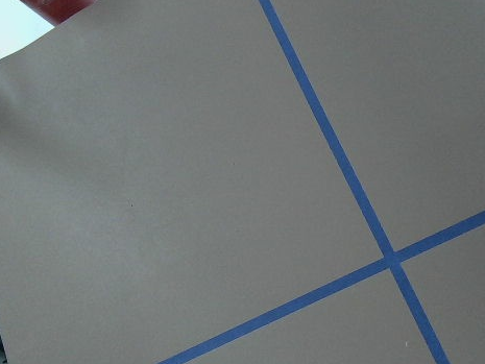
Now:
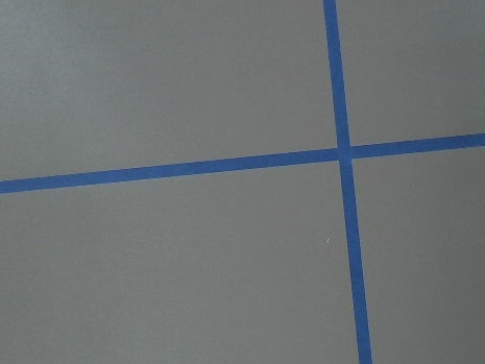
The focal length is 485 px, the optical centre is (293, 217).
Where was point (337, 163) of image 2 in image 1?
[388, 270]
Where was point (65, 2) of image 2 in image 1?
[130, 218]
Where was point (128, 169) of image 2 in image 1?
[217, 336]
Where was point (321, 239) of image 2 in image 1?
[400, 344]
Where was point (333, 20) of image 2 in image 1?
[341, 152]
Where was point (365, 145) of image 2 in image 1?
[407, 246]
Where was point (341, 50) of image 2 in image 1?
[357, 174]
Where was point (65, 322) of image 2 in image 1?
out of view
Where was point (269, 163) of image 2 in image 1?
[330, 290]
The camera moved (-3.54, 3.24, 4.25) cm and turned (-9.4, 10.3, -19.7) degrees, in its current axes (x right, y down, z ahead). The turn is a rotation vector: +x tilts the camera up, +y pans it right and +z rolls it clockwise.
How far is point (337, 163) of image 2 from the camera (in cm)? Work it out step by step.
Match in image 1: (388, 270)
Lens distortion: small
With the camera's turn undone = (388, 270) rotated by (9.4, -10.3, 19.7) degrees = (291, 205)
Parallax in x = 291 − 337 = -46 px
Pixels from centre = 291 − 293 = -2 px
Depth = (focal length × move right − pixels from centre × move ahead) / parallax = (485 × (-3.54) − (-2) × 4.25) / (-46) = (-1716.9 − (-8.5)) / (-46) = -1708.4 / (-46) = 37.1 cm
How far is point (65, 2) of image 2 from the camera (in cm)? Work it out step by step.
Match in image 1: (130, 218)
Lens distortion: small
With the camera's turn undone = (130, 218) rotated by (9.4, -10.3, 19.7) degrees = (47, 59)
Parallax in y = 59 − 2 = 57 px
Pixels from centre = 59 − 217 = -158 px
Depth = (focal length × move down − pixels from centre × move ahead) / parallax = (485 × 3.24 − (-158) × 4.25) / 57 = (1571.4 − (-671.5)) / 57 = 2242.9 / 57 = 39.3 cm
